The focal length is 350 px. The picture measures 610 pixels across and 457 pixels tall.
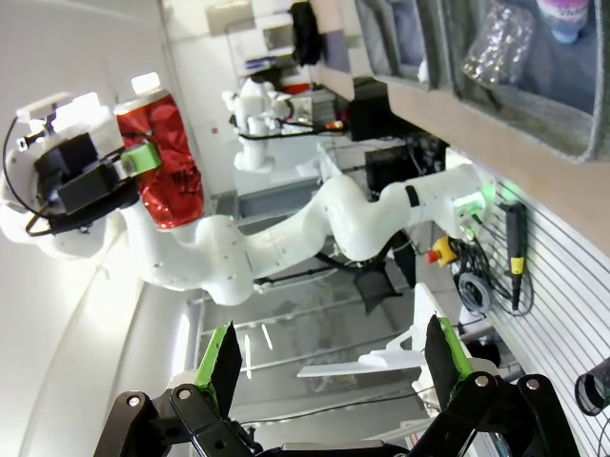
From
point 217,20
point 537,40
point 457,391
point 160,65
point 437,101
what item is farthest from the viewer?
point 217,20

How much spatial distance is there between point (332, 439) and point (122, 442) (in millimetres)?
2808

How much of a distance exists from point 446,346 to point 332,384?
305.0cm

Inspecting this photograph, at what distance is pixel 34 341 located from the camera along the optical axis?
1.384 m

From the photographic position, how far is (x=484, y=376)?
0.299 feet

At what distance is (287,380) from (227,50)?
15.321ft

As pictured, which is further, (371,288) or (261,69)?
(261,69)

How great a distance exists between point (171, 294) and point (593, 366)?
3.475 metres

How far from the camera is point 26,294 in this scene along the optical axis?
140.7 centimetres

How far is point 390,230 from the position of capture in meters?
0.786

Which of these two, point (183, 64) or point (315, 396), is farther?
point (183, 64)

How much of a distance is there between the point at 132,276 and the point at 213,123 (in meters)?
3.438

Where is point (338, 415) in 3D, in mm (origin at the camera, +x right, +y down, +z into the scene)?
(293, 1436, 2594)

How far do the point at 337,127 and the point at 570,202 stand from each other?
166.0cm

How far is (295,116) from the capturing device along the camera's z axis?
211.3 cm

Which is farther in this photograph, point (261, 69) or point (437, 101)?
point (261, 69)

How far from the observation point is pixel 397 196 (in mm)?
799

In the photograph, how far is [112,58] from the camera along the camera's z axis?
278.4 cm

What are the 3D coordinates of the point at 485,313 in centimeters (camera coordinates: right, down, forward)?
(51.5, 21.0, 87.9)

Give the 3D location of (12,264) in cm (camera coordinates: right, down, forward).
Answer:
(-148.8, 12.9, 135.0)

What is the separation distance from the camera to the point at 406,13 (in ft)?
2.041

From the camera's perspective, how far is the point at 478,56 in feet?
1.251

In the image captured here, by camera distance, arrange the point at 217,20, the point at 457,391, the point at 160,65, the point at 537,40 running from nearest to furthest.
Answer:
the point at 457,391, the point at 537,40, the point at 160,65, the point at 217,20
